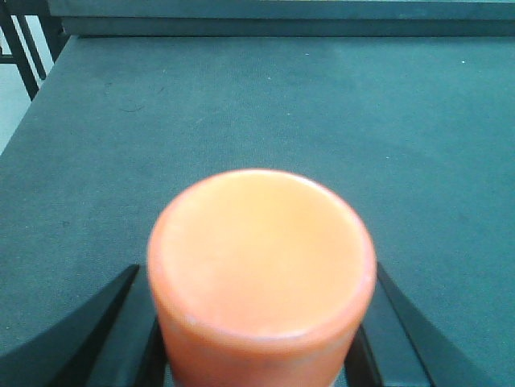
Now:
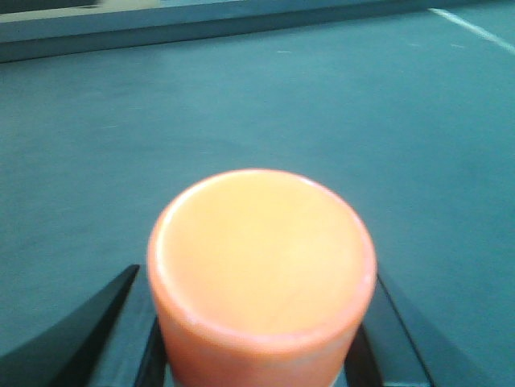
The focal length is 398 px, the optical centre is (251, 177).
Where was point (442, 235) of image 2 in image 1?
[438, 230]
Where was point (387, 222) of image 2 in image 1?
[383, 217]
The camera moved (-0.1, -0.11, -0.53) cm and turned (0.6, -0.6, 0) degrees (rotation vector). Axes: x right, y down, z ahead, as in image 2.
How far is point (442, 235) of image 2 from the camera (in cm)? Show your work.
In image 1: (438, 230)
Lens distortion: small
With the camera's turn undone = (438, 230) rotated by (-0.6, 0.6, 0) degrees = (443, 235)
Parallax in x = 443 - 442 = 1 px, too small to triangulate
Estimated depth ~ 49.0 cm
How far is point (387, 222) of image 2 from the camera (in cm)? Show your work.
In image 1: (383, 217)
Lens distortion: small
With the camera's turn undone = (383, 217) rotated by (-0.6, 0.6, 0) degrees = (388, 221)
Parallax in x = 388 - 387 = 1 px, too small to triangulate
Estimated depth ~ 50.3 cm
